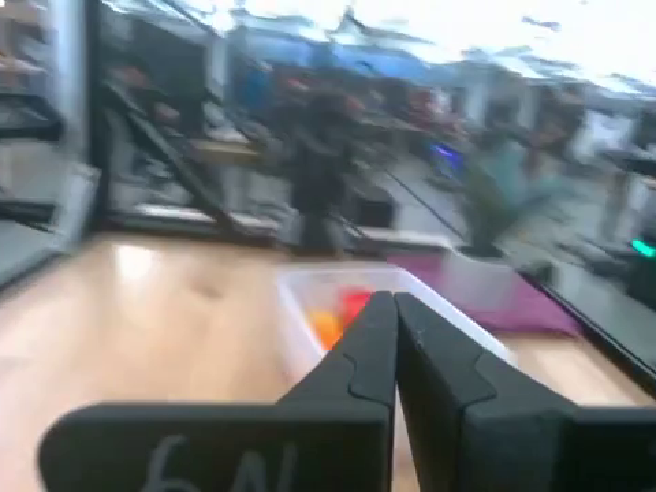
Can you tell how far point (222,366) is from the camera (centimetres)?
42.2 centimetres
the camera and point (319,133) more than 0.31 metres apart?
yes
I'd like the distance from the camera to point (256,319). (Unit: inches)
20.4 inches
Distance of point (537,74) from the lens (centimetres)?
351.2 centimetres
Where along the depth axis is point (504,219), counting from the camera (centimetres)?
58.8 centimetres
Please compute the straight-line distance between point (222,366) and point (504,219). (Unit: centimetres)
40.4 centimetres
